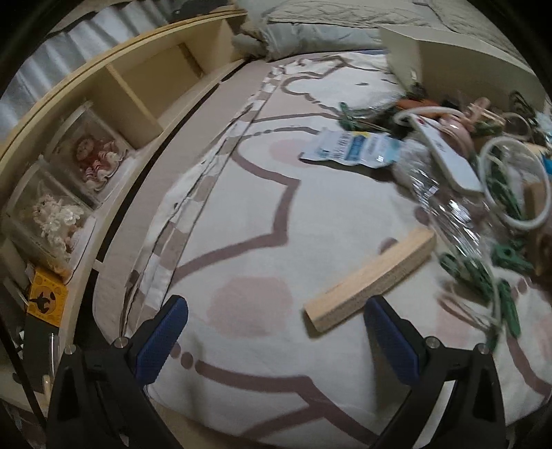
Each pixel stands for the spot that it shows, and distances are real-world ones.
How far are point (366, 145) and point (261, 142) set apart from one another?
12.4cm

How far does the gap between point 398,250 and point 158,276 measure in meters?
0.186

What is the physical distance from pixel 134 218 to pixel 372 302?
35.8cm

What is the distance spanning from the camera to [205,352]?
0.126 metres

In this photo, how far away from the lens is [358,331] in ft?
0.352

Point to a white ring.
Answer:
(514,183)

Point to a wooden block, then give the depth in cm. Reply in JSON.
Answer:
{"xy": [371, 278], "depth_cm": 10.9}

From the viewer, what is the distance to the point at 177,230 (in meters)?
0.187

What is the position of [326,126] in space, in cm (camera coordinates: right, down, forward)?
(6.5, -13.5, 23.1)

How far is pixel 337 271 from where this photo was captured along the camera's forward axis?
0.133 metres

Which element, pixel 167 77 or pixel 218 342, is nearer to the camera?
pixel 218 342

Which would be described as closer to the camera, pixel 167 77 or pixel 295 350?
pixel 295 350

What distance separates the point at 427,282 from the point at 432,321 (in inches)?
1.04

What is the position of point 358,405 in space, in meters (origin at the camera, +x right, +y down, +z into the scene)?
(0.047, 0.093, 0.082)

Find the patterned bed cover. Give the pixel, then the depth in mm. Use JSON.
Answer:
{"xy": [241, 207], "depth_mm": 187}

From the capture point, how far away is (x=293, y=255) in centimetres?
14.8

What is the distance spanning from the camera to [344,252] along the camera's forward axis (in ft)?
0.457

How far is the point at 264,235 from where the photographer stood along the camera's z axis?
0.540 feet

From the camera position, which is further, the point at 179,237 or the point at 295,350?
the point at 179,237

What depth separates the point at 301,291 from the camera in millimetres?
132
